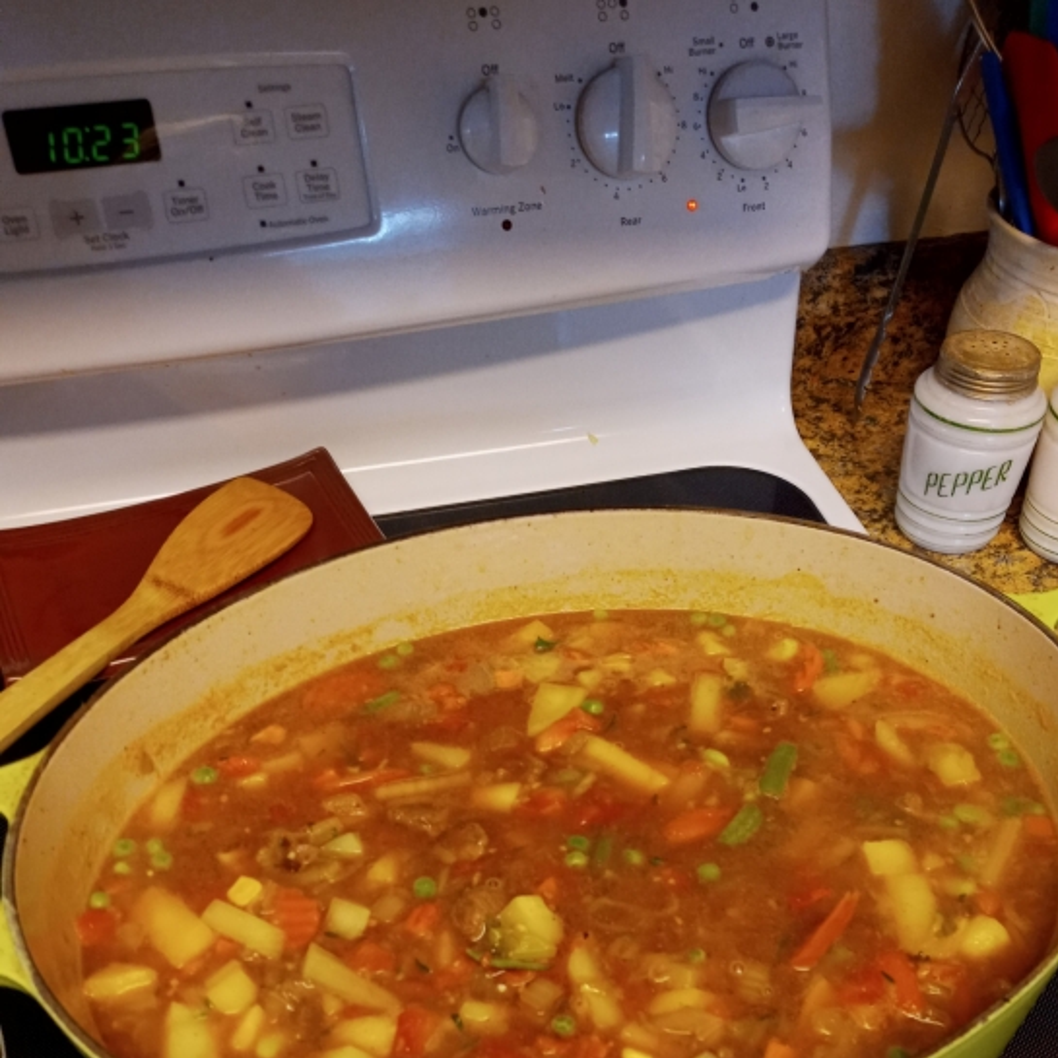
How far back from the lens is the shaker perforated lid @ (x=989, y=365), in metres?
About 0.833 m

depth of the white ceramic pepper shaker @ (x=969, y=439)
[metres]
About 0.850 m

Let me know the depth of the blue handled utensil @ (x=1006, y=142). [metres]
About 0.859 m

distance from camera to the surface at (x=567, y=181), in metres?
About 0.793 m

